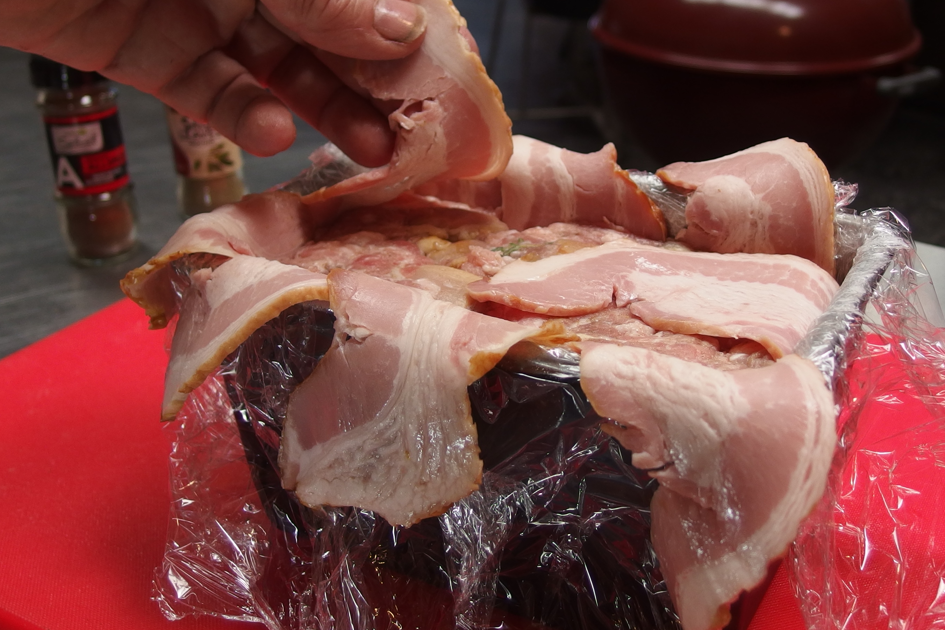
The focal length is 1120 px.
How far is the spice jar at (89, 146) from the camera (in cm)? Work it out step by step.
Edges: (63, 64), (105, 262)
Physical size ≈ 10.9 cm
Size in pixels = √((105 − 63)² + (262 − 64)²) = 202 px
Depth = focal length × physical size ÷ size in pixels = 1120 × 10.9 ÷ 202 = 60.4 cm
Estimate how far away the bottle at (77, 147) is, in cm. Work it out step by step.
Edges: (65, 64), (106, 262)
Physical size ≈ 10.9 cm
Size in pixels = √((106 − 65)² + (262 − 64)²) = 202 px
Depth = focal length × physical size ÷ size in pixels = 1120 × 10.9 ÷ 202 = 60.4 cm
